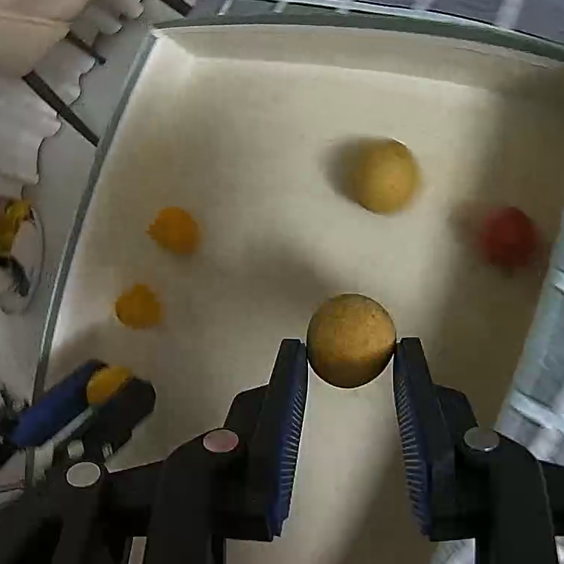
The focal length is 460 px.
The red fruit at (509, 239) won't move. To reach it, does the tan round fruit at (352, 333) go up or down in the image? up
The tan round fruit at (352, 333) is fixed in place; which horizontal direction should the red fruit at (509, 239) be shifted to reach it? left
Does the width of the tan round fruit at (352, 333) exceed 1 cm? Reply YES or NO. YES
